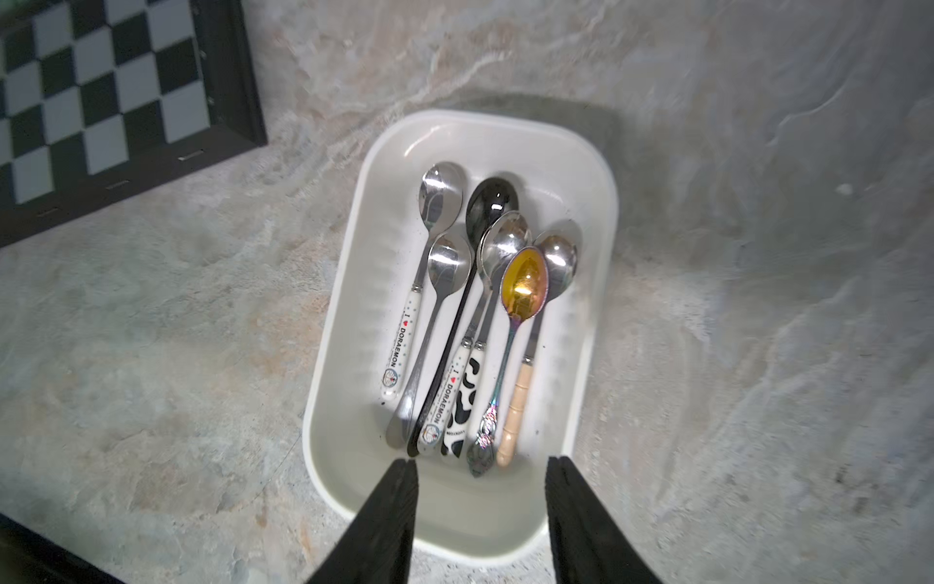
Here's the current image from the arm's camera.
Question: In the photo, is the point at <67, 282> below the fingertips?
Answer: no

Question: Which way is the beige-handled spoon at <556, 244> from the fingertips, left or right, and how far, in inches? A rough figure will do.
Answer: 2 to the right

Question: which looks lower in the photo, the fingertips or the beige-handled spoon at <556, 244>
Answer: the fingertips

